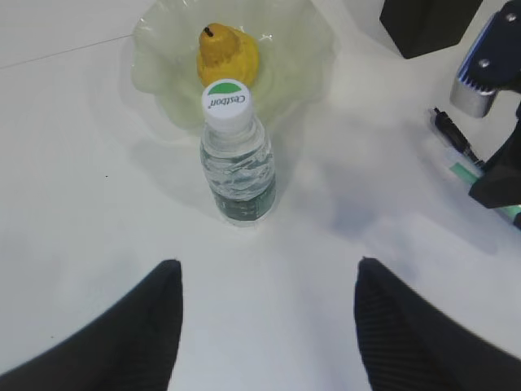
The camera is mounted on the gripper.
The bottle cap located at (226, 98) within 5 in of the fingers' ends?
Answer:
No.
